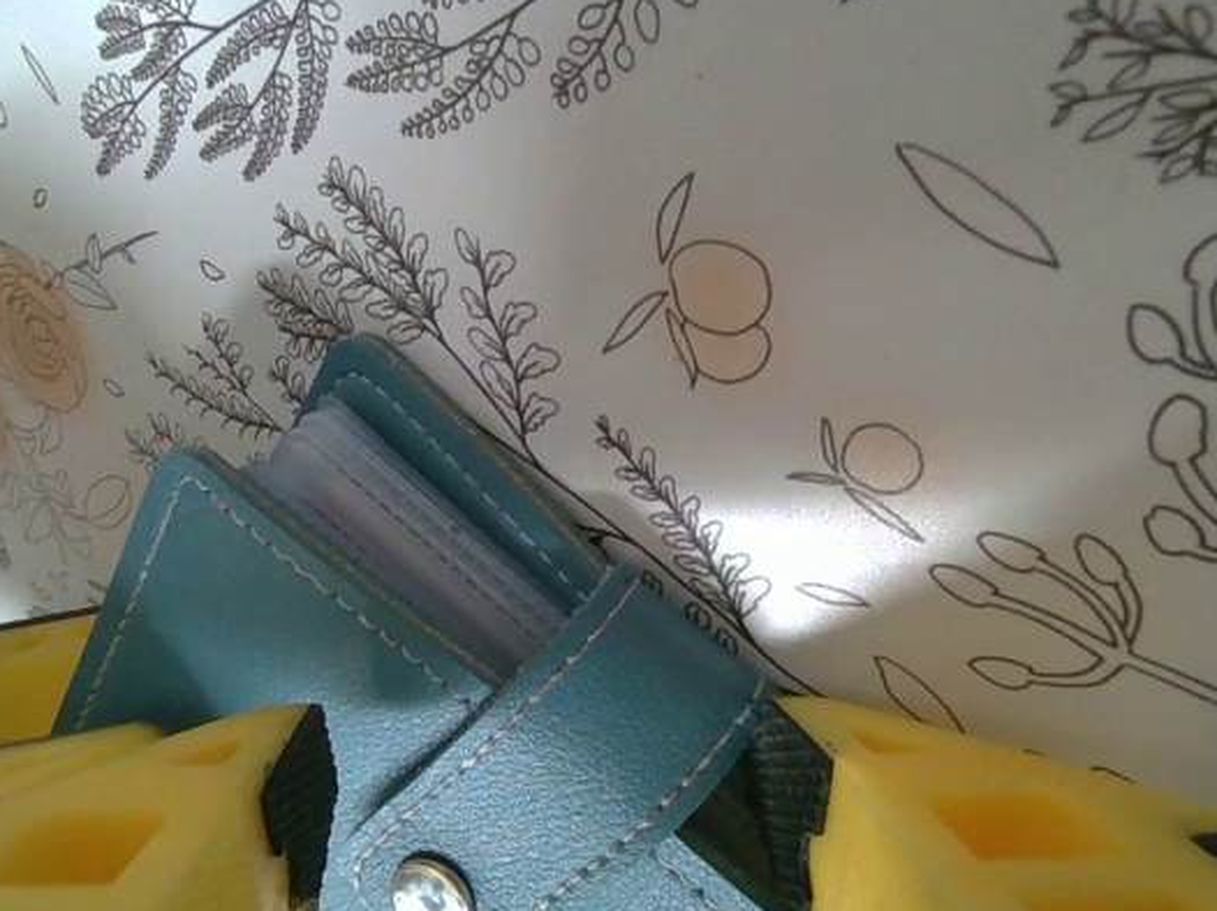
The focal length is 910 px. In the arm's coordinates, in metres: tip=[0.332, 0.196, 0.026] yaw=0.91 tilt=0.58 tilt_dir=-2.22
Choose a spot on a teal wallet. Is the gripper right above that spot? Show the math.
Teal wallet: at (570, 796)
Going straight down, the gripper lands at: (550, 741)
Error right in the picture ≈ 0.005 m
Error up in the picture ≈ -0.003 m
Picture right, in the arm's axes = (cos(yaw), sin(yaw)) = (cos(0.91), sin(0.91)) = (0.614, 0.790)
Picture up, in the arm's axes = (-sin(yaw), cos(yaw)) = (-0.790, 0.614)
Move = error right · picture right + error up · picture up = 0.005 · (0.614, 0.790) + (-0.003) · (-0.790, 0.614) = (0.005, 0.002) m
Target = tip + move = (0.332, 0.196) + (0.005, 0.002) = (0.337, 0.198) m
Length of the move = √(0.005² + 0.002²) = 0.005 m
Lined up (within 0.02 m)? 0.005 < 0.02, so yes
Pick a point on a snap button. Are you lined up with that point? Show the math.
Snap button: at (431, 895)
Going straight down, the gripper lands at: (550, 741)
Error right in the picture ≈ -0.010 m
Error up in the picture ≈ -0.020 m
Picture right, in the arm's axes = (cos(yaw), sin(yaw)) = (cos(0.91), sin(0.91)) = (0.614, 0.790)
Picture up, in the arm's axes = (-sin(yaw), cos(yaw)) = (-0.790, 0.614)
Move = error right · picture right + error up · picture up = -0.010 · (0.614, 0.790) + (-0.020) · (-0.790, 0.614) = (0.010, -0.020) m
Target = tip + move = (0.332, 0.196) + (0.010, -0.020) = (0.342, 0.176) m
Length of the move = √(0.010² + (-0.020)²) = 0.022 m
Lined up (within 0.02 m)? 0.022 ≥ 0.02, so no
